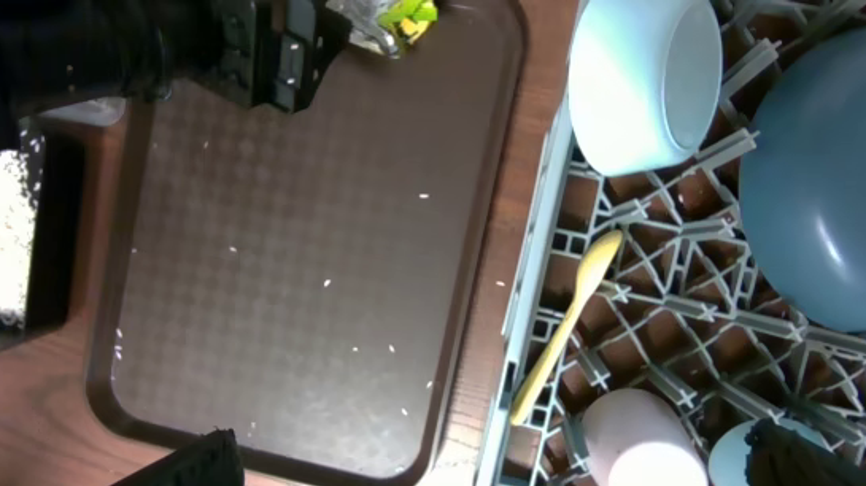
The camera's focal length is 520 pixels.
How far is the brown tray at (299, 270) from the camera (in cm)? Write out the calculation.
Actual span: about 28.4 cm
Edges: (141, 184), (477, 257)
Apparent span = sqrt((477 - 141)^2 + (257 - 184)^2) = 344 px
Distance = focal length * actual span / apparent span = 520 * 28.4 / 344 = 42.9 cm
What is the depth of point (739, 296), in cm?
38.1
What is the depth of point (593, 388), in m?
0.40
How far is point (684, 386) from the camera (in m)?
0.34
